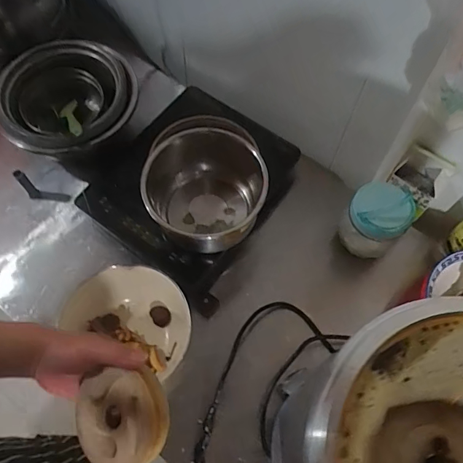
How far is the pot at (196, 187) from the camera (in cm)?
67.8
